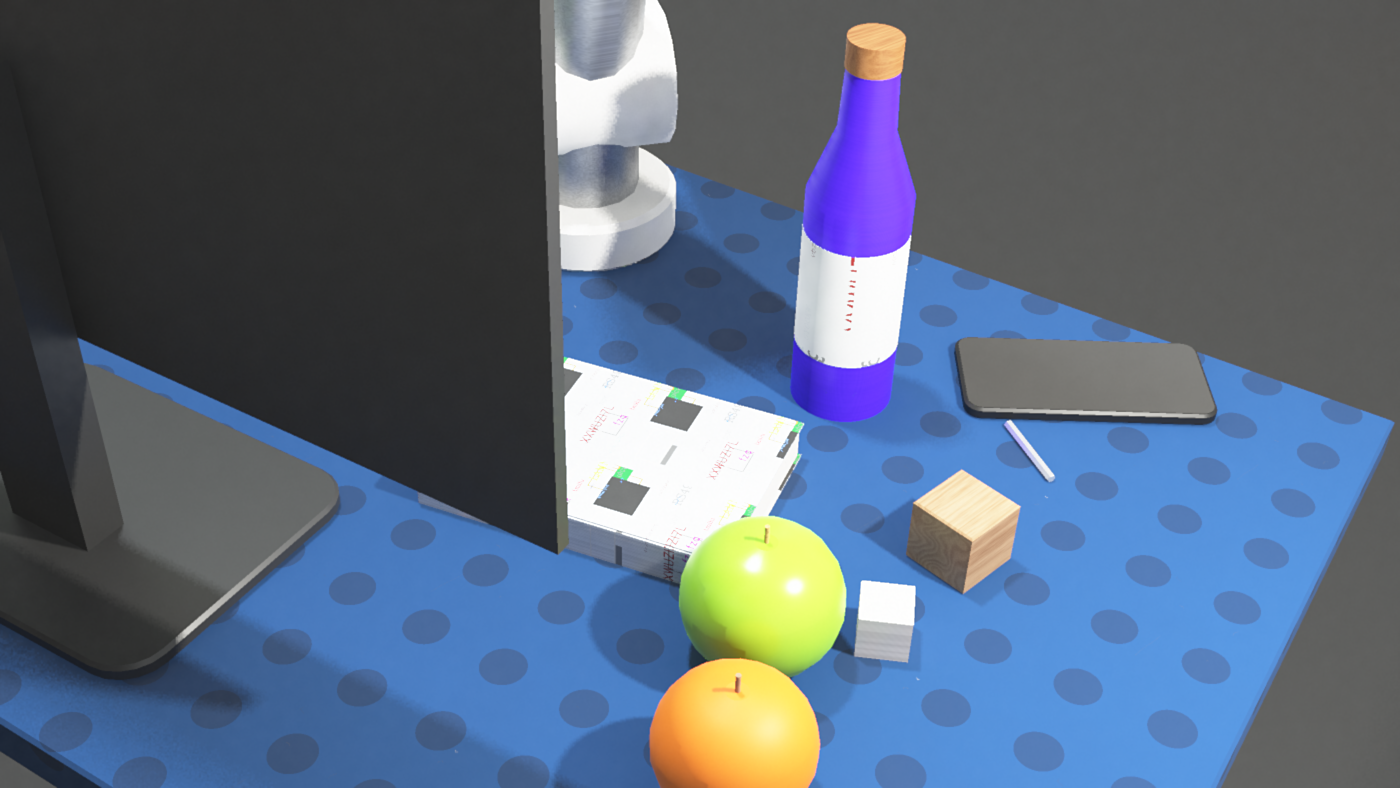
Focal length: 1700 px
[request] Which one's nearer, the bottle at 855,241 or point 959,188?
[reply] the bottle at 855,241
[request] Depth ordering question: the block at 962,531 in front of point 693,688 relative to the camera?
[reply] no
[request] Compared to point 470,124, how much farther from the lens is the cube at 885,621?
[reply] 22.7 cm
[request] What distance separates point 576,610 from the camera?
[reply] 86.9 cm
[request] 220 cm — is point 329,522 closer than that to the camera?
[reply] yes
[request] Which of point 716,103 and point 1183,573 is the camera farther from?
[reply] point 716,103
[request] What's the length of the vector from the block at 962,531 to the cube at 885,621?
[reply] 6.8 cm
